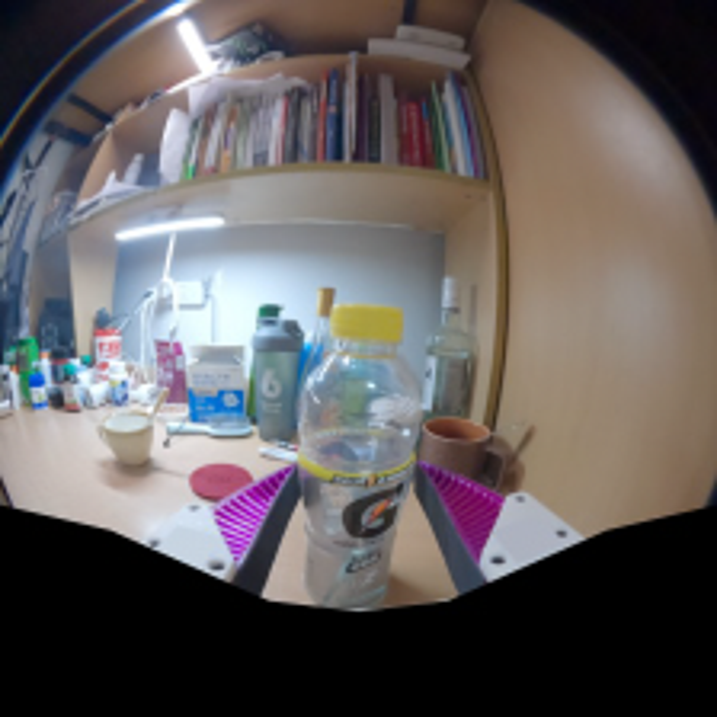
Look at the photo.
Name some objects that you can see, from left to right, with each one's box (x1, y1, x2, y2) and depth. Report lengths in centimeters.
red round coaster: [189, 464, 253, 499]; 31.7 cm
gray shaker bottle: [253, 317, 304, 442]; 46.2 cm
book: [397, 93, 413, 166]; 39.9 cm
book: [407, 99, 426, 166]; 38.8 cm
brown ceramic mug: [419, 416, 493, 483]; 33.3 cm
clear glass bottle: [423, 275, 474, 419]; 45.2 cm

